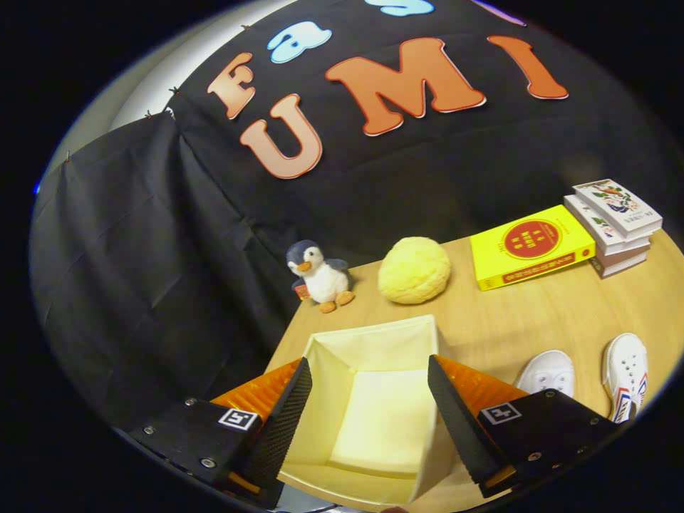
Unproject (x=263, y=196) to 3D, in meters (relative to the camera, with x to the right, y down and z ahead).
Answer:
(-0.317, -0.275, 0.872)

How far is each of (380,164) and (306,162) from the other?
249 millimetres

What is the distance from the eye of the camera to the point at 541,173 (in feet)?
1.439

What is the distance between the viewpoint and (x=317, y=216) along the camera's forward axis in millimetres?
847

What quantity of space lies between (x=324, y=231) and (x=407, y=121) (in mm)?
536

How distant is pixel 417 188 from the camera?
0.641 m

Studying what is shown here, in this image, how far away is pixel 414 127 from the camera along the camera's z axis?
528 millimetres

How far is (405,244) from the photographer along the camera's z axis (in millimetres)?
527

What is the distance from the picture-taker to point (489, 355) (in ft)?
1.017

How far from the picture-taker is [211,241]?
2.911ft

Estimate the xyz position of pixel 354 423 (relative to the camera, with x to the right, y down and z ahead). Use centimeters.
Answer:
(1.1, 31.6, 29.3)

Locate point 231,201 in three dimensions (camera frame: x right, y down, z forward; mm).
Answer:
(-491, -281, 933)

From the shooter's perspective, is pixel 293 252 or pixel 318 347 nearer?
pixel 318 347

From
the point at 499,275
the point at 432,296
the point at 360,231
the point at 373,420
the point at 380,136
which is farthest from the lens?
the point at 360,231

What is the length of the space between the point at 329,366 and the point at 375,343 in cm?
9.9

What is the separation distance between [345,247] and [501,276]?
1.941ft

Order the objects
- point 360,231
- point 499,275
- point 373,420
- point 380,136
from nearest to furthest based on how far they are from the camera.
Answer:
point 373,420, point 499,275, point 380,136, point 360,231

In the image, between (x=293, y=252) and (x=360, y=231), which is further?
(x=360, y=231)

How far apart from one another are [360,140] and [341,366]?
65.8 cm

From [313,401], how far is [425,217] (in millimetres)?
638

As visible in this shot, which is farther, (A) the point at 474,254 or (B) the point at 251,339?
(B) the point at 251,339

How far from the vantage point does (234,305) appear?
3.012 feet

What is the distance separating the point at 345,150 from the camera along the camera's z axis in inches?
25.45
